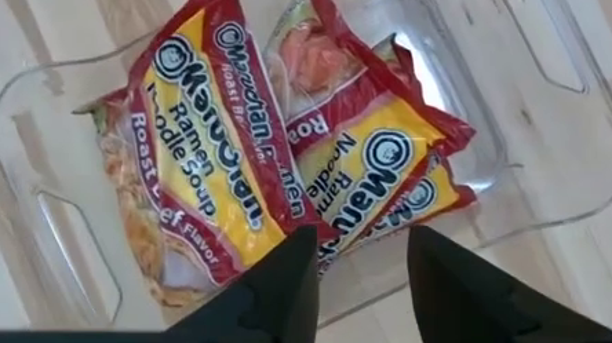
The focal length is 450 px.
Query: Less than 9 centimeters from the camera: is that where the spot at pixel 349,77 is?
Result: no
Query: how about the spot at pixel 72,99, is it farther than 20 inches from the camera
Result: no
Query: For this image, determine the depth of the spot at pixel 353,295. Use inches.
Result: around 11.6 inches
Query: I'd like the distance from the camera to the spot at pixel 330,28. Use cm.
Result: around 22.0 centimeters
